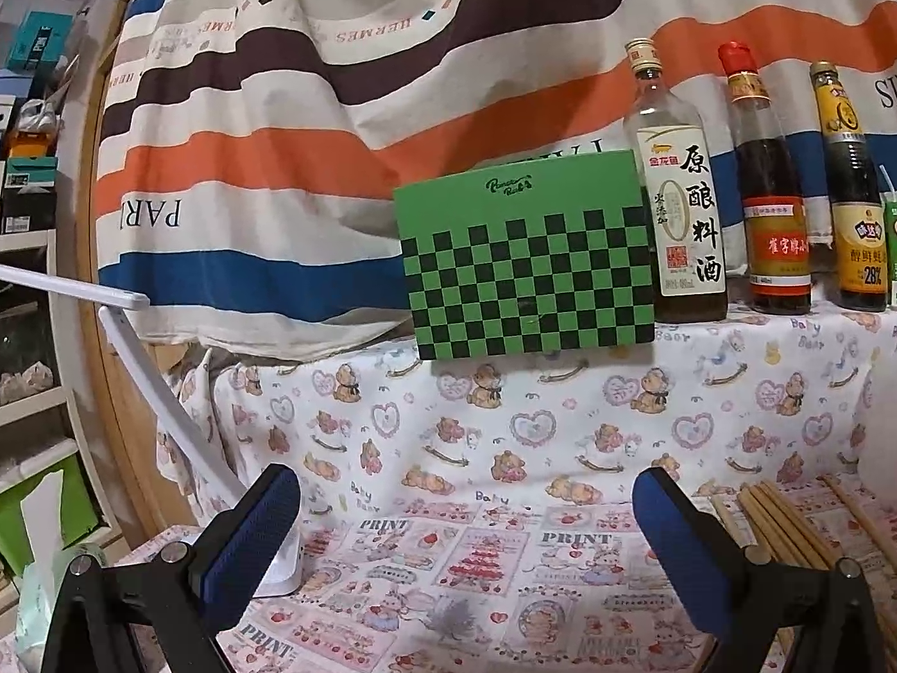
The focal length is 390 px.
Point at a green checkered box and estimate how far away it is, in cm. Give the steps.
Position in the image: (530, 256)
Endpoints: (515, 163), (534, 352)
Span in the image = sqrt((534 - 515)^2 + (352 - 163)^2) = 190 px
Physical span: about 12.9 cm
Distance = focal length * physical span / span in the image = 390 * 12.9 / 190 = 26.5 cm
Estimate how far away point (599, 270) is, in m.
0.24
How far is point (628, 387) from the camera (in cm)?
27.7
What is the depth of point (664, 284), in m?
0.28
